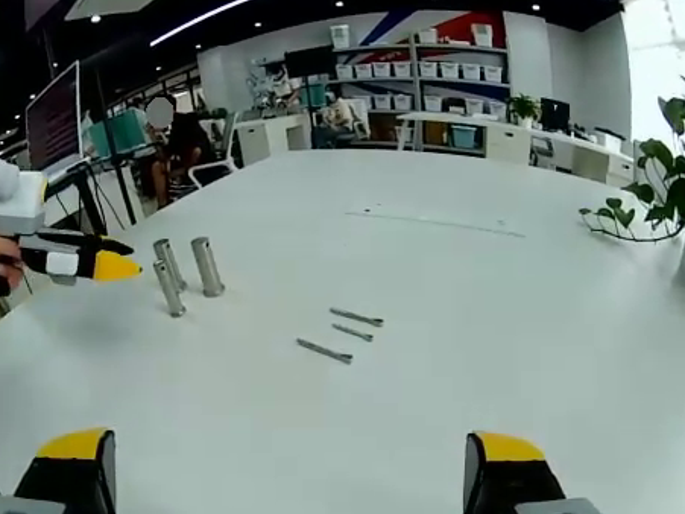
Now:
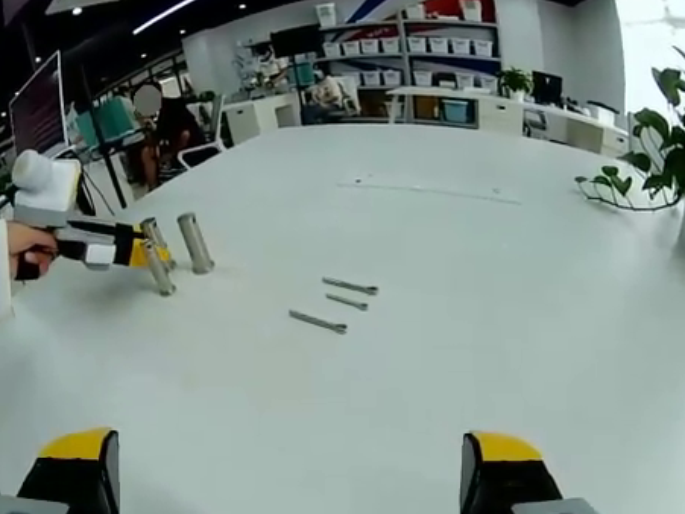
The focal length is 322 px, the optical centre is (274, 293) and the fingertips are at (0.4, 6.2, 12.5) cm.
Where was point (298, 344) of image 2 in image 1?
[305, 372]
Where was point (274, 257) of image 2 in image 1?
[283, 284]
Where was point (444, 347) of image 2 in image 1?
[446, 377]
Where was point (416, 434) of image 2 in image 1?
[418, 458]
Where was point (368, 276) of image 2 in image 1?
[374, 305]
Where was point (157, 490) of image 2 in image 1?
[156, 509]
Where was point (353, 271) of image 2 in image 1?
[358, 300]
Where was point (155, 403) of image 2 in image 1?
[159, 422]
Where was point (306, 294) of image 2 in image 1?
[313, 323]
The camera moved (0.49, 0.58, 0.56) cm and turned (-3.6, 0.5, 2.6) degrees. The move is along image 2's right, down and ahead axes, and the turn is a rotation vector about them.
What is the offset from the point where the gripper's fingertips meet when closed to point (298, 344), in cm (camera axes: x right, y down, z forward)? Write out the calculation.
Match in image 1: (305, 372)
Lens distortion: small
Without the rotation = (305, 372) rotated by (3.6, -0.5, -2.6) degrees = (305, 349)
Disparity in x = 305 - 298 = 7 px, too small to triangulate
Estimated depth ≈ 23.3 cm
Right of the camera = (x - centre x) × depth / focal length = (298 - 274) × 23.3 / 322 = 1.7 cm
Down from the camera = (y - centre y) × depth / focal length = (344 - 293) × 23.3 / 322 = 3.7 cm
Offset = (right, down, depth) - fingertips = (1.7, 3.7, 23.3) - (0.4, 6.2, 12.5) = (1.3, -2.5, 10.8) cm
If I closed now, would that point be between the fingertips? no
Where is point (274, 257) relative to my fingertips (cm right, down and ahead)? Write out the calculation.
Match in image 1: (283, 284)
Lens distortion: small
Without the rotation = (283, 284) rotated by (3.6, -0.5, -2.6) degrees = (279, 263)
Disparity in y = 263 - 257 = 6 px, too small to triangulate
Estimated depth ≈ 33.6 cm
Right of the camera = (x - centre x) × depth / focal length = (274 - 274) × 33.6 / 322 = 0.0 cm
Down from the camera = (y - centre y) × depth / focal length = (257 - 293) × 33.6 / 322 = -3.8 cm
Offset = (right, down, depth) - fingertips = (0.0, -3.8, 33.6) - (0.4, 6.2, 12.5) = (-0.4, -10.0, 21.1) cm
If I closed now, would that point be between the fingertips? no
